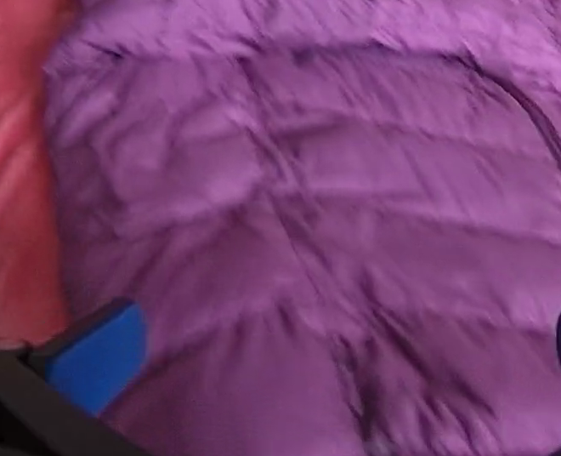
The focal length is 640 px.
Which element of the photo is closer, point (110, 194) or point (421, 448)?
point (421, 448)

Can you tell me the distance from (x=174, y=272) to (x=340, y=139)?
104 mm

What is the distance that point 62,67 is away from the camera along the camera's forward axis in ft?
0.852

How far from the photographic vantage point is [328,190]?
0.256 m

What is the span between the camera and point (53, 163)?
249mm

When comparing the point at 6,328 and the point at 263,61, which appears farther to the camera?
the point at 263,61

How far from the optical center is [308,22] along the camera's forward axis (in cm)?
29.3

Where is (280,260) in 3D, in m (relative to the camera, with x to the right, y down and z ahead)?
(0.000, 0.011, 0.221)

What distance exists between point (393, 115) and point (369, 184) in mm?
54

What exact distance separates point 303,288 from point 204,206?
47 mm

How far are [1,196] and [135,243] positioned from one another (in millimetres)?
83

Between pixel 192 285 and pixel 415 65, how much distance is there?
0.188 meters

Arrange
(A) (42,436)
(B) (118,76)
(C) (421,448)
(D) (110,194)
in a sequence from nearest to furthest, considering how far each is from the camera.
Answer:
(A) (42,436)
(C) (421,448)
(D) (110,194)
(B) (118,76)

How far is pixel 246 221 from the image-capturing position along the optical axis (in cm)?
23.2

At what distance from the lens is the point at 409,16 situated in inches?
12.17

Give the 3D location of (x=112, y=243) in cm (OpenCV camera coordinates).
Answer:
(-5.8, 0.6, 21.5)

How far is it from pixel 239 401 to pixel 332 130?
0.139 m

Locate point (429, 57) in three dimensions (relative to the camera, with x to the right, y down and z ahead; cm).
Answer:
(8.1, -9.3, 33.4)

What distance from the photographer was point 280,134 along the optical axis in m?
0.274

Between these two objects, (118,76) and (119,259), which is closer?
(119,259)

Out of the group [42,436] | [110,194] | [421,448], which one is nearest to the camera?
[42,436]

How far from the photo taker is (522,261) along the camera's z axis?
9.68 inches

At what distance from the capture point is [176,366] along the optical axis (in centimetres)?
18.7
